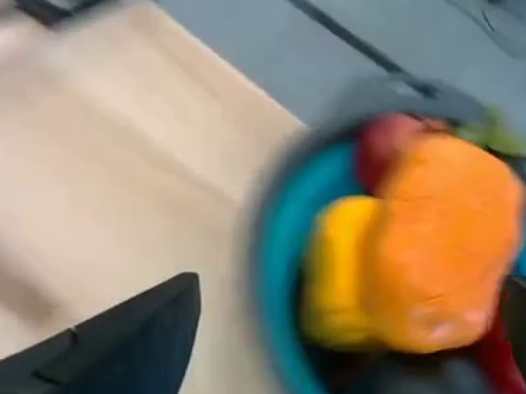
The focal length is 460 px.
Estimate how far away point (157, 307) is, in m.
0.09
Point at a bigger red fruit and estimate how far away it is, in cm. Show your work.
Position in the image: (387, 133)
Edge pixels: (357, 174), (406, 115)
Apparent span = sqrt((406 - 357)^2 + (174 - 115)^2) = 77 px
True span ≈ 4.0 cm
Depth = focal length * true span / apparent span = 460 * 4.0 / 77 = 23.9 cm
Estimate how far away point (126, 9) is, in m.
0.34
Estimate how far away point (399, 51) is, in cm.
190.0
